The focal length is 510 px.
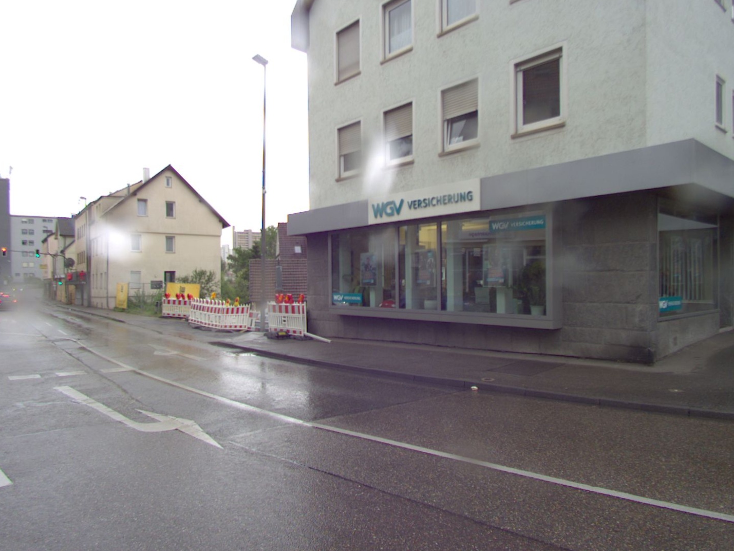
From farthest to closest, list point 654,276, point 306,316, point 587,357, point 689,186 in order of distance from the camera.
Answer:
point 306,316, point 587,357, point 654,276, point 689,186

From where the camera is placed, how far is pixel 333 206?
48.0 ft

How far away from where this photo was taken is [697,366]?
8.99m

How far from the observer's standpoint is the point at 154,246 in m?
40.9

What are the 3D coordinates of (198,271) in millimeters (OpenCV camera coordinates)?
(-14638, -336, 43225)

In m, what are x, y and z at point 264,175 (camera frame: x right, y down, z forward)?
(-3.87, -3.64, 18.99)

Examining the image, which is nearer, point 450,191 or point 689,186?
point 689,186

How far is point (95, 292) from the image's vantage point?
143ft

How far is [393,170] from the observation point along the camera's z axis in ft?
44.5

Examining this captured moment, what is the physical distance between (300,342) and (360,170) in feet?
16.7

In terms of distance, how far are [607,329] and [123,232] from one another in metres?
38.2

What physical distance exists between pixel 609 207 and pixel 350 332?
24.6 ft

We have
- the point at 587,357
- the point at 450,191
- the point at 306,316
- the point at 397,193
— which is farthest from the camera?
the point at 306,316

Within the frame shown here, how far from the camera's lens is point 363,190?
566 inches

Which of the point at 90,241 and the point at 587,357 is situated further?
the point at 90,241

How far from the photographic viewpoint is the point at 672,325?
9.81 meters

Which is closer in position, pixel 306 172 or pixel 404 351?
pixel 404 351

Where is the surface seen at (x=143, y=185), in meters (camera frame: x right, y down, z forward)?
(-18.24, -7.11, 40.26)

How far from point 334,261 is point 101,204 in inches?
1345

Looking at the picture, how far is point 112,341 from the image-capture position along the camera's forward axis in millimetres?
38736

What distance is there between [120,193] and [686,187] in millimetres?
49059

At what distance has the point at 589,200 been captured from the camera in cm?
993

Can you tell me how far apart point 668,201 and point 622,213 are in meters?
1.29
